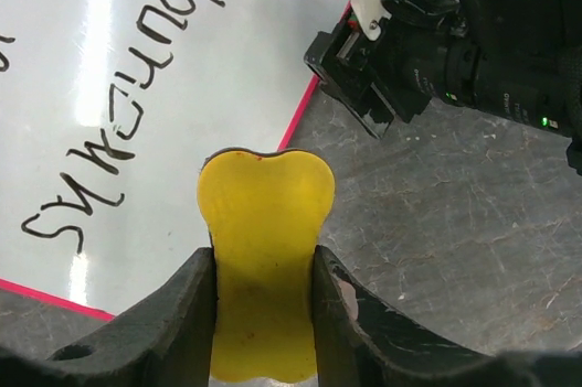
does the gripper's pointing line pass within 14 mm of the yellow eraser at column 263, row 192 No.
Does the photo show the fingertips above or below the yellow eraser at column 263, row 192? Below.
